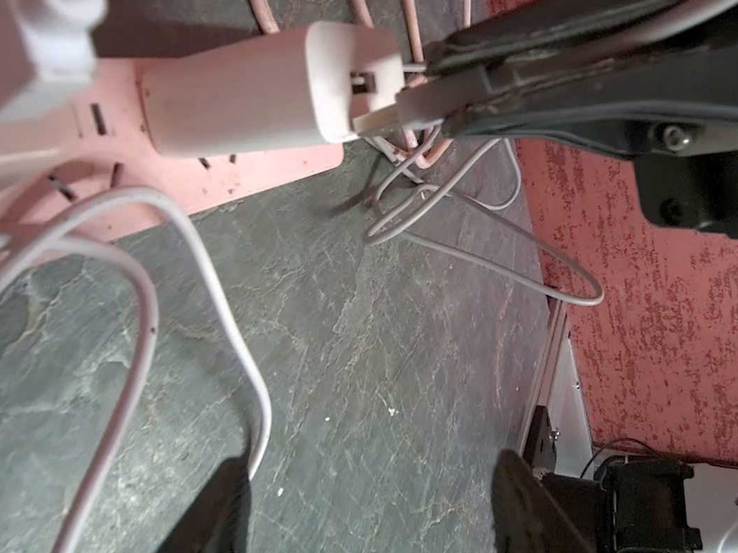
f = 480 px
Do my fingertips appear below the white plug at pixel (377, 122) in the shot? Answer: yes
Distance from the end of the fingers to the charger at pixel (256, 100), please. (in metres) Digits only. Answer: 0.080
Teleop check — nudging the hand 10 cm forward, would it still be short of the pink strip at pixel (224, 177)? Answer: no
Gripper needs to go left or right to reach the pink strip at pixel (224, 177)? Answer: left
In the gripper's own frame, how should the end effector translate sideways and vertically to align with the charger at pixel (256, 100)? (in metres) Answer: left by 0.027; up by 0.059
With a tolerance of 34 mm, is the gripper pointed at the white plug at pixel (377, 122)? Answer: no
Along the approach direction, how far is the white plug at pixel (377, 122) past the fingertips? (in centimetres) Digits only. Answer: 4.6
